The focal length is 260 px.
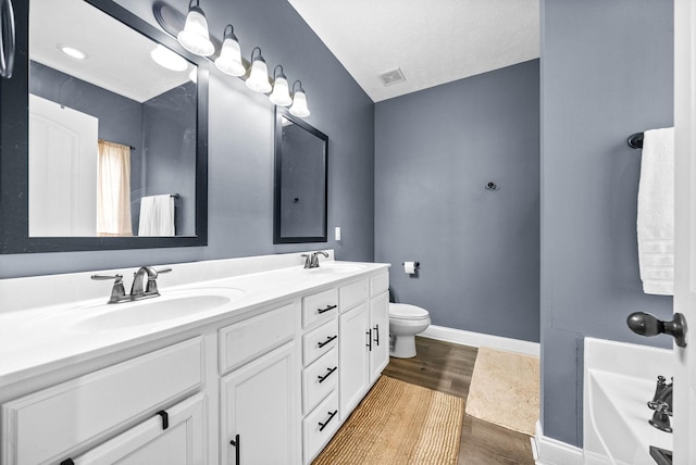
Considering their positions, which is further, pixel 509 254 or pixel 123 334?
pixel 509 254

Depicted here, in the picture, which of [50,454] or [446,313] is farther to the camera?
[446,313]

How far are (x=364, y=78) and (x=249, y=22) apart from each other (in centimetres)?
137

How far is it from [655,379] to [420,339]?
70.0 inches

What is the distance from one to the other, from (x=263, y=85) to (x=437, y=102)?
1937 millimetres

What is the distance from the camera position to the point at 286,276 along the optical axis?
1396 mm

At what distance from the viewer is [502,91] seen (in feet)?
7.93

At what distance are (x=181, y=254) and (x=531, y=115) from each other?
111 inches

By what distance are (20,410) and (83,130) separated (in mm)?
870

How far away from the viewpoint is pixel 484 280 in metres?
2.48

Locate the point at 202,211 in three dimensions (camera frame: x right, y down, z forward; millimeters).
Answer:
(-685, -100, 1247)

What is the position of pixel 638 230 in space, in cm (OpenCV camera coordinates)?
(115, -1, 105)

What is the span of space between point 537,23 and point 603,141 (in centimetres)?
143

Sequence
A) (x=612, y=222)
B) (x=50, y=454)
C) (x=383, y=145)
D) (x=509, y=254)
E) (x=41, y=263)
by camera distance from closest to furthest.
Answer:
(x=50, y=454) → (x=41, y=263) → (x=612, y=222) → (x=509, y=254) → (x=383, y=145)

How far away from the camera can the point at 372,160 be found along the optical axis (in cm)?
299

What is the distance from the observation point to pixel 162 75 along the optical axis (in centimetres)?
114

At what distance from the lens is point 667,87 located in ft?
3.48

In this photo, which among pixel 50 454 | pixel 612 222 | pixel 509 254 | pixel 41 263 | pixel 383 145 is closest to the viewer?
pixel 50 454

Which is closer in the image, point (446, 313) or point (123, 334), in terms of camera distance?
point (123, 334)

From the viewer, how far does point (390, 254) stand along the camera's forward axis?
2941 mm

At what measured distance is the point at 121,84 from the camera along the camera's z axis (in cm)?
101

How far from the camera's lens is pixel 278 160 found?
65.6 inches

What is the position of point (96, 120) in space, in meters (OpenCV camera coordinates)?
(-0.89, -0.40, 0.94)
